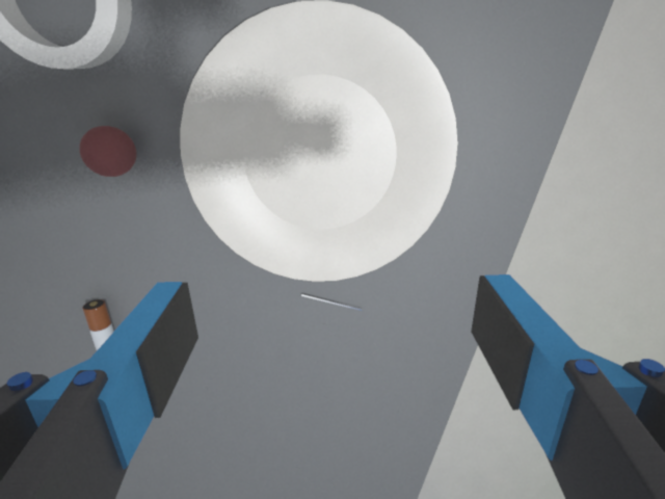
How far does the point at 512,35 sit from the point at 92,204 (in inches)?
15.99

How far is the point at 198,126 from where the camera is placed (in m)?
0.341

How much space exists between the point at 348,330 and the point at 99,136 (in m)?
0.304

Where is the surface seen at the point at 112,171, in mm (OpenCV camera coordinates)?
(-184, -66, 333)

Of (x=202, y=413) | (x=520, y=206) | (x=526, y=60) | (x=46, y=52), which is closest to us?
(x=46, y=52)

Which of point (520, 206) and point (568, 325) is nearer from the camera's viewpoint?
point (520, 206)

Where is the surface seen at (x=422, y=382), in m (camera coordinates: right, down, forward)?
(0.109, 0.161, 0.482)

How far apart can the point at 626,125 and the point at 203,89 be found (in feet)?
3.809

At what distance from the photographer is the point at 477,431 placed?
4.973ft

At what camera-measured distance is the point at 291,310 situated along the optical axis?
436mm

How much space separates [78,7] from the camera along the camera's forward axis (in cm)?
31.5

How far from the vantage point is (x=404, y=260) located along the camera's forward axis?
41.3 centimetres

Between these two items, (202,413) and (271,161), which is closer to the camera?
(271,161)

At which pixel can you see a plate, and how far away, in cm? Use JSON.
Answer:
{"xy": [318, 140], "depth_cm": 35.7}

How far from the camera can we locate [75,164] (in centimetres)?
36.6

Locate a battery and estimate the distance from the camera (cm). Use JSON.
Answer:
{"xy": [98, 321], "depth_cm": 41.5}

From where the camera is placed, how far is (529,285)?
1.251 metres

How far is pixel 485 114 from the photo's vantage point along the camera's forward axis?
0.355m

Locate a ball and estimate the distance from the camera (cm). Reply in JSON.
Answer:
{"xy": [107, 151], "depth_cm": 32.2}

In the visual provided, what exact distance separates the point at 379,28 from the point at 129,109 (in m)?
0.224
